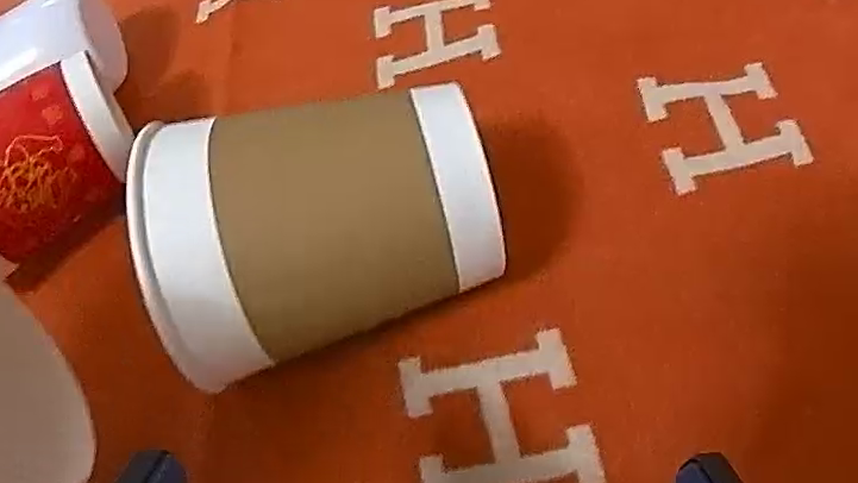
(1) If a person has spotted the brown-sleeved white paper cup at (292, 230), is looking rightward in the picture the right advice for finding the red paper cup at (14, 171)?
Solution: no
(2) Someone named the side of the brown-sleeved white paper cup at (292, 230) that the red paper cup at (14, 171) is on and got it wrong. Which side did they name, right or left?
Solution: right
